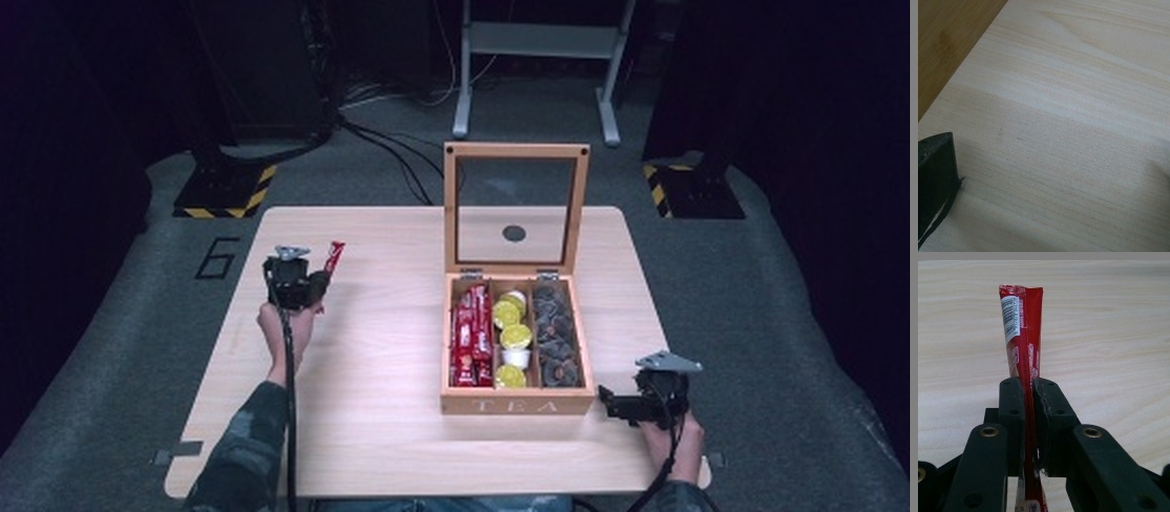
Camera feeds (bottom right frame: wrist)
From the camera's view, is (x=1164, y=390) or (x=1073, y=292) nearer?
(x=1164, y=390)

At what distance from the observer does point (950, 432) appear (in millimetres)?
160

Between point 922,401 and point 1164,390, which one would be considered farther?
point 1164,390

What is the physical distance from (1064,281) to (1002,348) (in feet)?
0.475

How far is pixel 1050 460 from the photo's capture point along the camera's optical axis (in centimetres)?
8.0

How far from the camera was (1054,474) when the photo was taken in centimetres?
8.2

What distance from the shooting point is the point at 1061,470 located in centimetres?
8.1

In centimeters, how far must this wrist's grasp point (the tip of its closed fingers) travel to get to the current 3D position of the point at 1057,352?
12.2

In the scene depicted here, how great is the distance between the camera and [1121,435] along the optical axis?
19.0cm

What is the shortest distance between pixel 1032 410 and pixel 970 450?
4.2cm

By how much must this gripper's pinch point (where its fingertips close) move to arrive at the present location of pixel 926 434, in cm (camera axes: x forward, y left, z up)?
(4.2, 7.6, -2.8)

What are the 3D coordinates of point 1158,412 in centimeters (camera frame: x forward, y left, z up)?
(21.1, -9.5, -2.3)

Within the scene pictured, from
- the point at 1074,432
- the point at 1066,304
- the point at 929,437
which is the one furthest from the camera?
the point at 1066,304

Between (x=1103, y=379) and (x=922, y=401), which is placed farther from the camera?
(x=1103, y=379)

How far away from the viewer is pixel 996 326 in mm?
231

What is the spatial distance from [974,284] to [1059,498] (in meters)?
0.243

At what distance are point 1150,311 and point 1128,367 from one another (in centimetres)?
10.3

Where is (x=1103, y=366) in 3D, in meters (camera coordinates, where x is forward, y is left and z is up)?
(0.228, -0.055, 0.019)

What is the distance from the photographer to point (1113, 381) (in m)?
0.221

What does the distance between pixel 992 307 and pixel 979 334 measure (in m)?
0.045

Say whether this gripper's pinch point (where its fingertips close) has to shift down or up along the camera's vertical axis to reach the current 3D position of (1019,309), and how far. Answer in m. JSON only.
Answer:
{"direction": "up", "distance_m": 0.044}

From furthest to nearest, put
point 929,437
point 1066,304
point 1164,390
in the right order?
point 1066,304 > point 1164,390 > point 929,437

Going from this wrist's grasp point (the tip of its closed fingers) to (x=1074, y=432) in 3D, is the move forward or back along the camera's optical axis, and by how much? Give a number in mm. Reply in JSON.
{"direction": "back", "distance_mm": 41}

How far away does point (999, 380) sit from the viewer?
0.640ft

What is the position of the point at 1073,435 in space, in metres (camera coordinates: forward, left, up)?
(0.072, -0.009, -0.015)

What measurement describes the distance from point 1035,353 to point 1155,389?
157 mm

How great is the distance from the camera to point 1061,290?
0.286 m
